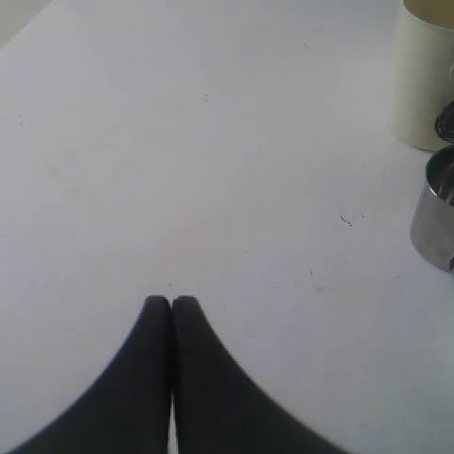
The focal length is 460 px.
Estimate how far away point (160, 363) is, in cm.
8.4
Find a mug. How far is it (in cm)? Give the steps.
Position in the image: (440, 226)
Edge pixels: (439, 151), (439, 268)
Size in the image = 268 - 151 = 117 px
Physical size: about 9.8 cm
Depth = focal length * physical size / size in the image = 460 * 9.8 / 117 = 38.5 cm
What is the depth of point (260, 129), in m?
0.560
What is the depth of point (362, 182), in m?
0.478
